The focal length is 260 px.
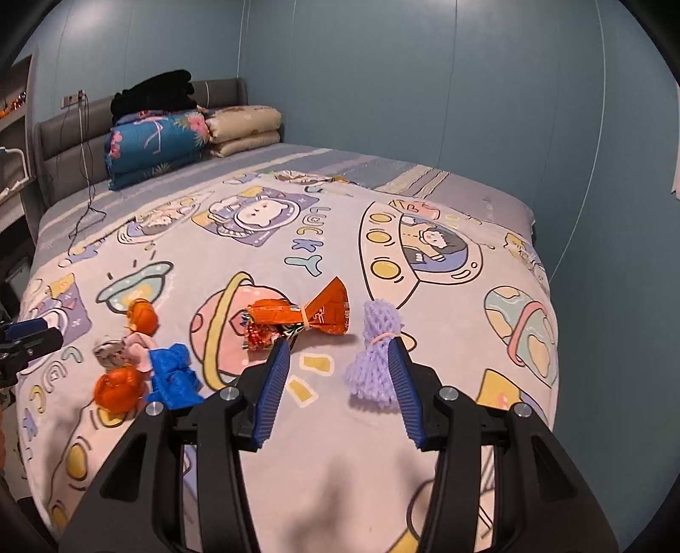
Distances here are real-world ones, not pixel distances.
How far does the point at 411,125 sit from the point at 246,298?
1397 millimetres

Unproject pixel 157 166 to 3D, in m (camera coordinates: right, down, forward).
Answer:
(-1.008, -0.605, 1.089)

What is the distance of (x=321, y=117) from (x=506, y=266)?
1.638 meters

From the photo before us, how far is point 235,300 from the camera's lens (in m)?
0.343

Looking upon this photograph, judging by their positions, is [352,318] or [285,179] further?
[285,179]

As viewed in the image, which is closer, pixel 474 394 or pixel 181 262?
pixel 474 394

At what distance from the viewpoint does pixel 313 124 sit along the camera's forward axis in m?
1.622

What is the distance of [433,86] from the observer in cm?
107.7

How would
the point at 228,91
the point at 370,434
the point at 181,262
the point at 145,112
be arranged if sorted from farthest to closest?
the point at 228,91 > the point at 145,112 > the point at 181,262 > the point at 370,434

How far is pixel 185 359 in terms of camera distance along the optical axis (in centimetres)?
24.7

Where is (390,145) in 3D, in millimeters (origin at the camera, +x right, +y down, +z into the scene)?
(303, -787, 1416)

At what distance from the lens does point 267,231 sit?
1.668 ft

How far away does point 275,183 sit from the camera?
2.450 ft

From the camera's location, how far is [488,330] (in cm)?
28.5

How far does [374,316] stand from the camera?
27.7cm

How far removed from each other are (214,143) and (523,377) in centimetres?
177.5

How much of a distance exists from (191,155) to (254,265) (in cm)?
130.9

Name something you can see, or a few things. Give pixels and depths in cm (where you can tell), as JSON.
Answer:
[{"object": "purple foam net", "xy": [376, 357]}, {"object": "wrapper", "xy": [297, 319], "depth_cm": 27.3}]
